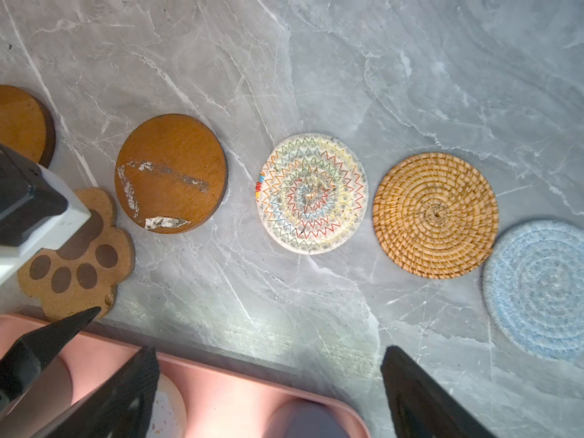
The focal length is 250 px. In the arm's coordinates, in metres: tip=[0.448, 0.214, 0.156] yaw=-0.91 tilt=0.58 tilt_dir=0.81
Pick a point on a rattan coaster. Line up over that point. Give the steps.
Rattan coaster: pixel (435, 214)
Going straight down, the gripper lands at: (285, 290)
Error right in the picture ≈ 0.135 m
Error up in the picture ≈ 0.065 m
Picture right, in the arm's axes = (cos(yaw), sin(yaw)) = (cos(-0.91), sin(-0.91)) = (0.614, -0.790)
Picture up, in the arm's axes = (-sin(yaw), cos(yaw)) = (0.790, 0.614)
Move = error right × picture right + error up × picture up = 0.135 × (0.614, -0.790) + 0.065 × (0.790, 0.614) = (0.134, -0.067) m
New position = tip + move = (0.448, 0.214) + (0.134, -0.067) = (0.582, 0.147) m
Length of the move = √(0.134² + (-0.067)²) = 0.150 m
Lined up before the move (within 0.02 m)? 0.150 ≥ 0.02, so no
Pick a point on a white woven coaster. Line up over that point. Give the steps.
White woven coaster: pixel (311, 194)
Going straight down, the gripper lands at: (285, 290)
Error right in the picture ≈ 0.024 m
Error up in the picture ≈ 0.084 m
Picture right, in the arm's axes = (cos(yaw), sin(yaw)) = (cos(-0.91), sin(-0.91)) = (0.614, -0.790)
Picture up, in the arm's axes = (-sin(yaw), cos(yaw)) = (0.790, 0.614)
Move = error right × picture right + error up × picture up = 0.024 × (0.614, -0.790) + 0.084 × (0.790, 0.614) = (0.081, 0.033) m
New position = tip + move = (0.448, 0.214) + (0.081, 0.033) = (0.529, 0.247) m
Length of the move = √(0.081² + 0.033²) = 0.087 m
Lined up before the move (within 0.02 m)? 0.087 ≥ 0.02, so no
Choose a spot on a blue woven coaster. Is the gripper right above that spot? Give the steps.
Blue woven coaster: pixel (549, 289)
Going straight down, the gripper lands at: (285, 290)
Error right in the picture ≈ 0.223 m
Error up in the picture ≈ 0.004 m
Picture right, in the arm's axes = (cos(yaw), sin(yaw)) = (cos(-0.91), sin(-0.91)) = (0.614, -0.790)
Picture up, in the arm's axes = (-sin(yaw), cos(yaw)) = (0.790, 0.614)
Move = error right × picture right + error up × picture up = 0.223 × (0.614, -0.790) + 0.004 × (0.790, 0.614) = (0.140, -0.174) m
New position = tip + move = (0.448, 0.214) + (0.140, -0.174) = (0.588, 0.040) m
Length of the move = √(0.140² + (-0.174)²) = 0.223 m
Lined up (within 0.02 m)? 0.223 ≥ 0.02, so no
